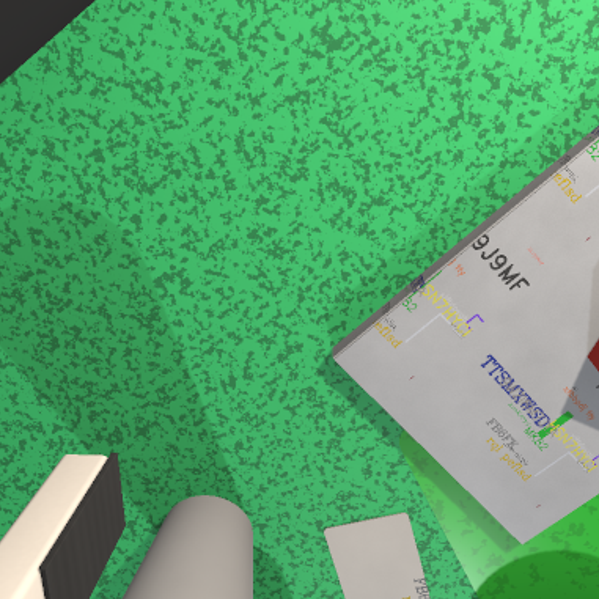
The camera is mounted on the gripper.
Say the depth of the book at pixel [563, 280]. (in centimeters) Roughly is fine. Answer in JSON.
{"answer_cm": 36}
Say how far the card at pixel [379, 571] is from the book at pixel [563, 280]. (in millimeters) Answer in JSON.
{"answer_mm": 221}
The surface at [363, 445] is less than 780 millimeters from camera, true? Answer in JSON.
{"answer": true}
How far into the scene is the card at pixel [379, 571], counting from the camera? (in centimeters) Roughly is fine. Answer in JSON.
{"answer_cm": 44}
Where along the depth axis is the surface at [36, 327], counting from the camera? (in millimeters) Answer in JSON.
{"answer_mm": 396}
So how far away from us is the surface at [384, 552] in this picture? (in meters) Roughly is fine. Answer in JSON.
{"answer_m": 0.44}
